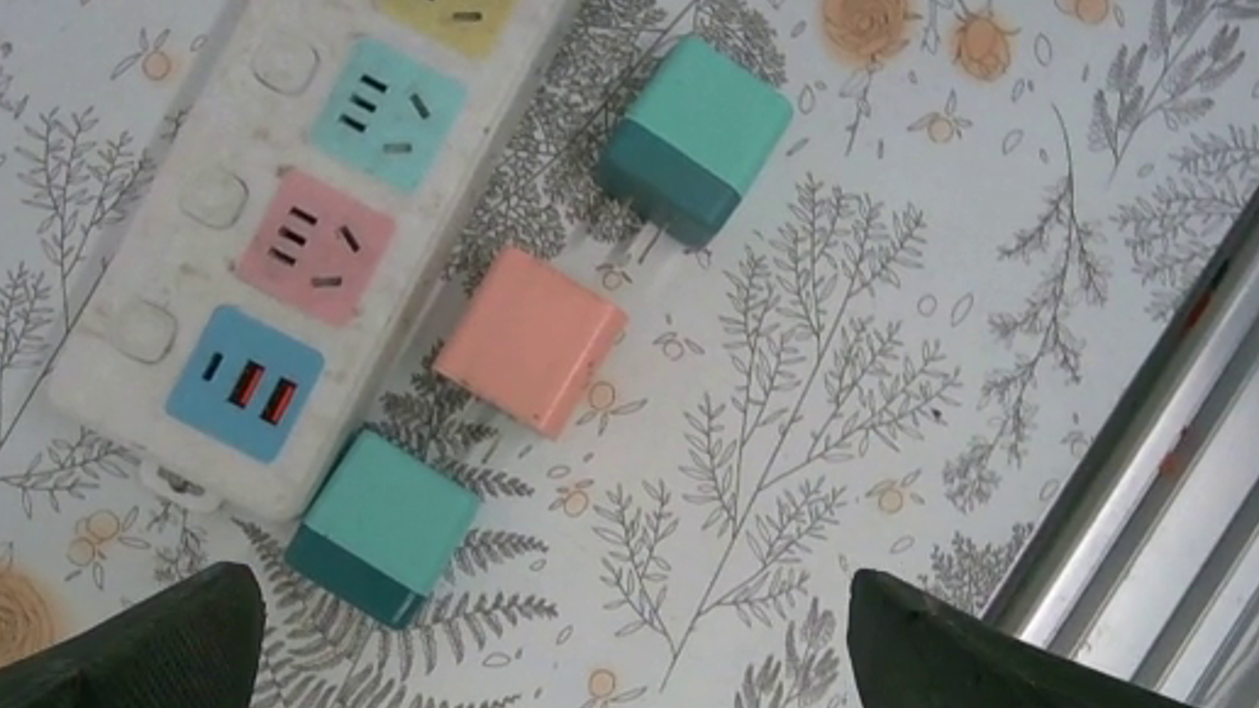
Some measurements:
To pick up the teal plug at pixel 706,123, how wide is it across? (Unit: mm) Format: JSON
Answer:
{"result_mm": 40}
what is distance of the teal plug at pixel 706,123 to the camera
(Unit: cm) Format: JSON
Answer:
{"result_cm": 27.1}
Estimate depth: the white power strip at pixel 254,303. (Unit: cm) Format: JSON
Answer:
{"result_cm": 26.3}
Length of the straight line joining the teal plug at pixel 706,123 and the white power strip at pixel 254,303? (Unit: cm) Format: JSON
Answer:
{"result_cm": 13.7}
